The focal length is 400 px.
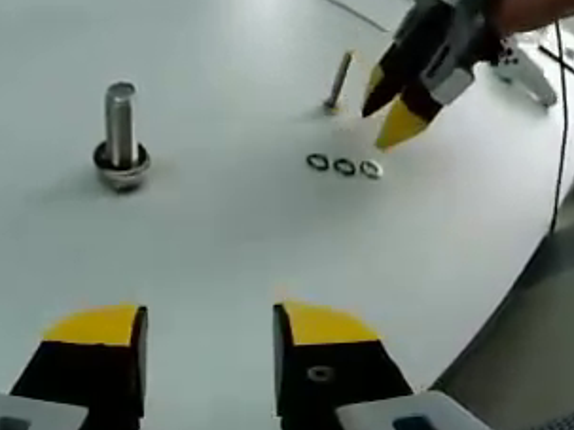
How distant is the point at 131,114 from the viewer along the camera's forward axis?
0.211 meters

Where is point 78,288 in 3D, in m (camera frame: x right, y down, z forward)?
(-0.107, 0.044, 0.191)

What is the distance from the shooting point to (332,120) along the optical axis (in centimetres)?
35.8

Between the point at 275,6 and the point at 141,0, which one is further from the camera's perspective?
the point at 275,6

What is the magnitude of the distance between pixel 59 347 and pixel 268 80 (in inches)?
13.43

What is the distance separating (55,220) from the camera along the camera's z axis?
212mm

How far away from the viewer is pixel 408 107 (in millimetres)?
289

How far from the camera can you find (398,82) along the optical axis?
1.036 ft

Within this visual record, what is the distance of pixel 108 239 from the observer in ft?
0.710

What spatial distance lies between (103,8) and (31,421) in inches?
19.80

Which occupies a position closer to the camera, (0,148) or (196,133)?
(0,148)

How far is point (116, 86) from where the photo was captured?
0.670ft

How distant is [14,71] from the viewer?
29.2 centimetres

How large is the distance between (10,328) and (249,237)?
0.148m

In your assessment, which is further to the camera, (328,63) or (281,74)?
(328,63)

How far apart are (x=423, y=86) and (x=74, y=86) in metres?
0.290

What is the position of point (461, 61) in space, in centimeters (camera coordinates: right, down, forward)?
(12.7, -9.8, 24.9)

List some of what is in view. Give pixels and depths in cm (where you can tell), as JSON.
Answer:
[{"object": "bolt", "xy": [338, 82], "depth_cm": 33.7}, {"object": "cable", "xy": [563, 146]}, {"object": "upright threaded stud", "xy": [122, 124], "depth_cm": 21.1}]
